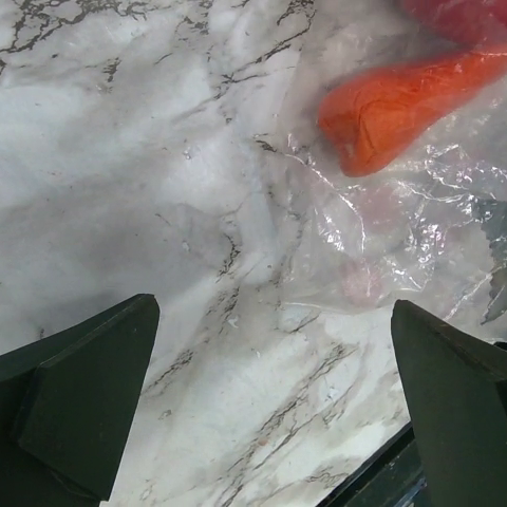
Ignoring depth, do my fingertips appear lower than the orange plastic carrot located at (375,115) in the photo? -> yes
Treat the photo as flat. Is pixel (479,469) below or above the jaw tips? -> below
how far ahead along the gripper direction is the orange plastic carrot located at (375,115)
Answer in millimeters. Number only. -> 66
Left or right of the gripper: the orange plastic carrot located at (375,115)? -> right
